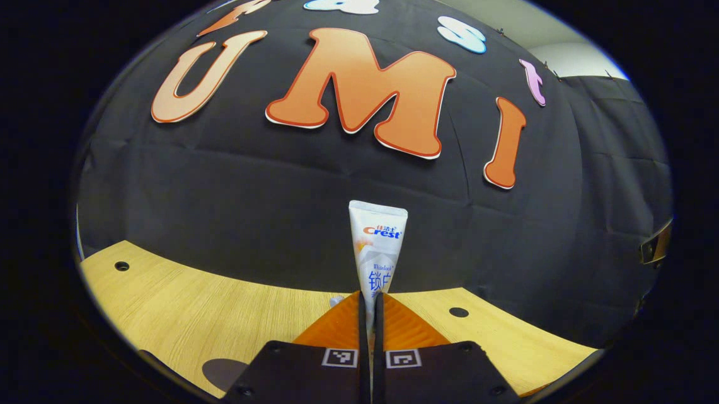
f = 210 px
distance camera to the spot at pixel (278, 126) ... 31.3 centimetres
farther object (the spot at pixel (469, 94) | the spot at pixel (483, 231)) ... the spot at pixel (483, 231)
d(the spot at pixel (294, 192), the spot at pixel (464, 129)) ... 38.3 centimetres
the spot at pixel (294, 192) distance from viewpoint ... 34.7 centimetres
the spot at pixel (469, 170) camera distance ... 40.5 centimetres
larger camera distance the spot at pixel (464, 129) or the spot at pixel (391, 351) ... the spot at pixel (464, 129)
